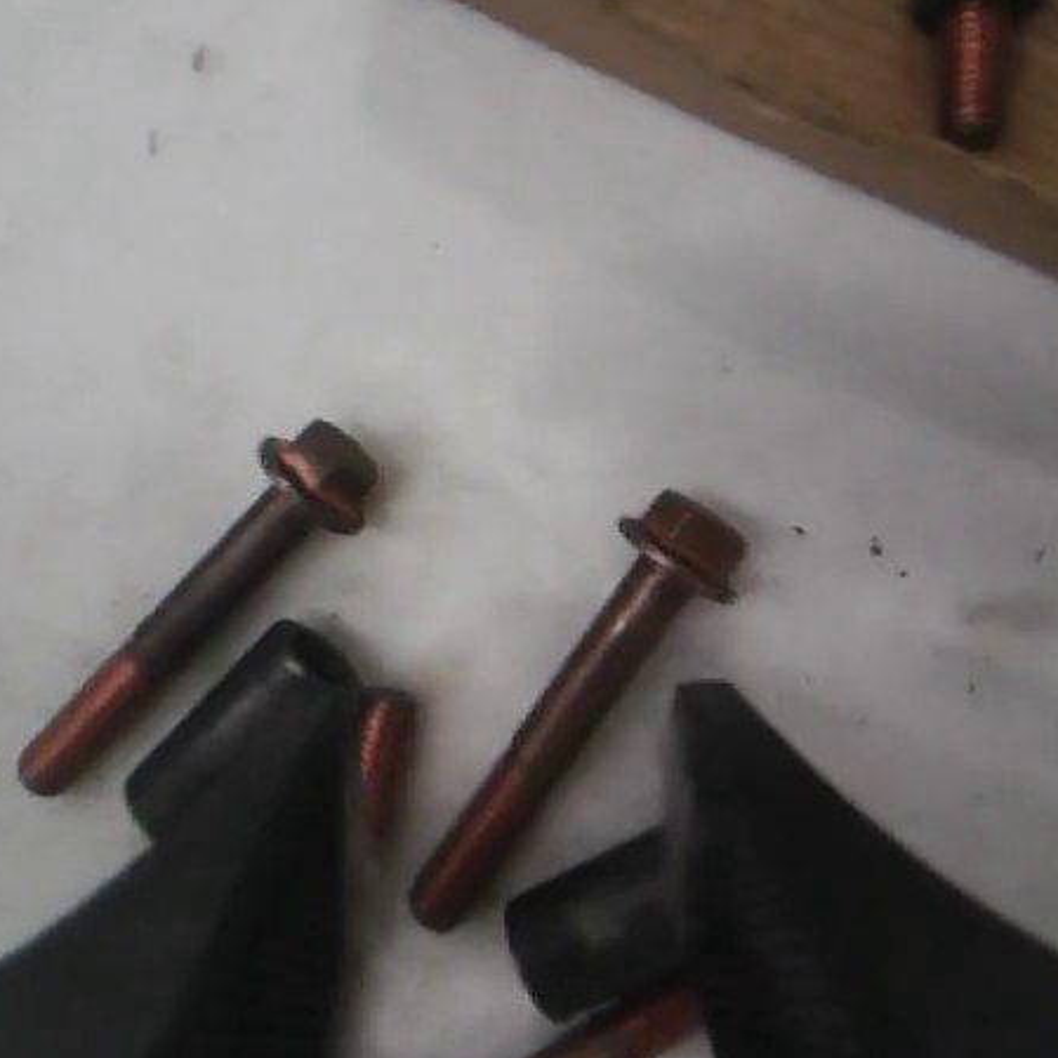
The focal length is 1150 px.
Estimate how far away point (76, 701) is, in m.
0.183
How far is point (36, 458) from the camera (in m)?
0.196
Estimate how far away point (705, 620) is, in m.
0.177
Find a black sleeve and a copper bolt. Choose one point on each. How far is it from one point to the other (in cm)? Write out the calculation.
Black sleeve: at (602, 936), depth ≈ 16.0 cm
Copper bolt: at (573, 705), depth ≈ 17.0 cm
Offset in the image plane ≈ 3.0 cm
Depth offset = 17.0 - 16.0 = 1.0 cm
Distance = √(offset in the image plane² + depth offset²) = √(3.0² + 1.0²) = 3.2 cm
